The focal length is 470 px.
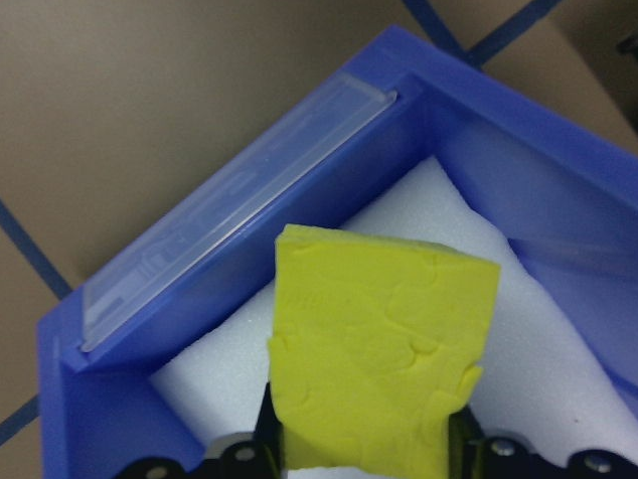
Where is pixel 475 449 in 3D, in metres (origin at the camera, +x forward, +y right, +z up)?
(0.115, 0.039, -0.052)

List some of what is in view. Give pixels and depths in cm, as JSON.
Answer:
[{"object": "block", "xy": [375, 354], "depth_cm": 11.8}]

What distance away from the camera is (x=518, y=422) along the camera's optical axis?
0.701ft

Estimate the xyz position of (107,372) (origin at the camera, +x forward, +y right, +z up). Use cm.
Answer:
(19.9, -9.0, -5.7)

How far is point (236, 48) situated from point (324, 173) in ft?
0.341

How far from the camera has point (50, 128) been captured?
24.4cm

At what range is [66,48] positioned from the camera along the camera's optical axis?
0.240 metres

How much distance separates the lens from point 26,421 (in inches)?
10.16

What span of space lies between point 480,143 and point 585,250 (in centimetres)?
4.8

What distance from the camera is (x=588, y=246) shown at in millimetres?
144

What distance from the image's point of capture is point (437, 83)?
0.158 m

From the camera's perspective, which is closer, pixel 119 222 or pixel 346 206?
pixel 346 206

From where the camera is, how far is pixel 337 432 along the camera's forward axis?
0.396ft

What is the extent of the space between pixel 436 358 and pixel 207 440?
0.146m

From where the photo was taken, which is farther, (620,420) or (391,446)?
(620,420)

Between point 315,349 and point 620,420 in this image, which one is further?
point 620,420

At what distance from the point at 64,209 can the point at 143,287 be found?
0.097 meters

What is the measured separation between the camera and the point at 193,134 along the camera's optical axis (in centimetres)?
24.1
